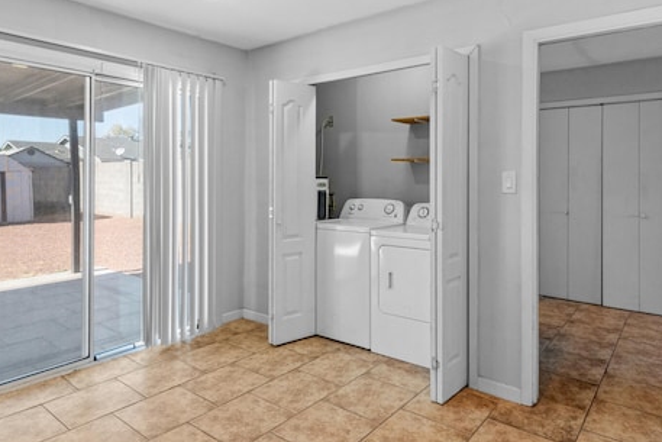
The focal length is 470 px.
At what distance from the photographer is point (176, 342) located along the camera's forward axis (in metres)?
3.77

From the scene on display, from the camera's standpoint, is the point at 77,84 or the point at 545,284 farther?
the point at 545,284

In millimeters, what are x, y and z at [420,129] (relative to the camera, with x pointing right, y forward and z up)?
(798, 4166, 813)

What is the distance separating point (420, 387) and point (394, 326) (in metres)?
0.53

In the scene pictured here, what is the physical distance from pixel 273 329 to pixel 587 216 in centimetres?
351

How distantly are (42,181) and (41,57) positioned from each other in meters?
0.79

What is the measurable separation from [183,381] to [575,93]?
464 centimetres

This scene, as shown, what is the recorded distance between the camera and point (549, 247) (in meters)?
5.22

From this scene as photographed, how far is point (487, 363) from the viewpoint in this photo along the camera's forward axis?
2912 millimetres

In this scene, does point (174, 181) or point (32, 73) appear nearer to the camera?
point (32, 73)

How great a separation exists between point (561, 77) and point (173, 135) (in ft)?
13.2

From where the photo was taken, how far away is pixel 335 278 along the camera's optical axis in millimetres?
3792

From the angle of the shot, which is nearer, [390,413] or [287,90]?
[390,413]

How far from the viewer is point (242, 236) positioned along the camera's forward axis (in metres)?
4.39

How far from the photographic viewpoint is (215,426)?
250 cm

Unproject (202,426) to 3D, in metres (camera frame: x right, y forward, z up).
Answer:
(-0.67, 2.50, -1.07)

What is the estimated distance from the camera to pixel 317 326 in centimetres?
393

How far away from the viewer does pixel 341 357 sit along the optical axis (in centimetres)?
347

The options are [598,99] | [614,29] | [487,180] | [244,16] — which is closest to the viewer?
[614,29]

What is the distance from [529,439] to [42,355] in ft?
9.90

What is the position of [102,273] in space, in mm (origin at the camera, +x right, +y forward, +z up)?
(-1684, 3495, -381)

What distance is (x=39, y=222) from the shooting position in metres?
3.08

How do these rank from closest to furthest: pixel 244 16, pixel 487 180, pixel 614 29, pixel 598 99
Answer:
1. pixel 614 29
2. pixel 487 180
3. pixel 244 16
4. pixel 598 99
